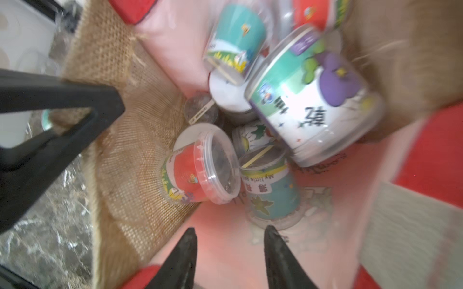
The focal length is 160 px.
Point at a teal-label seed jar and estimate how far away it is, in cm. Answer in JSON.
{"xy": [268, 190], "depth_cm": 15.7}
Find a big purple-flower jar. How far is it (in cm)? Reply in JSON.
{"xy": [315, 100], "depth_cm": 12.0}
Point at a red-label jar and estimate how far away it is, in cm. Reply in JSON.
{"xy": [200, 170], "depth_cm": 13.6}
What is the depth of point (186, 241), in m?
0.081
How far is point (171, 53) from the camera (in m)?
0.164
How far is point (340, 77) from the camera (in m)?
0.118
